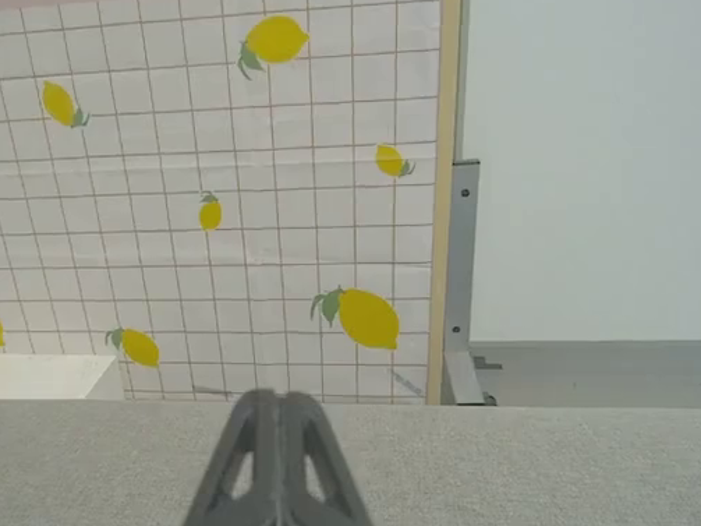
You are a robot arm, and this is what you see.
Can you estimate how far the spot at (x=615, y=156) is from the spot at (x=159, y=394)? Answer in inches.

Straight line: 27.6 in.

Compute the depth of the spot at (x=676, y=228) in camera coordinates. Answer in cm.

About 101.1 cm.

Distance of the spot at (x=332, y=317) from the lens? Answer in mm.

It's roughly 898 mm from the lens.

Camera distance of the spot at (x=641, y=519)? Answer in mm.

332 mm.

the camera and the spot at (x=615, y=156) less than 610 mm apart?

No

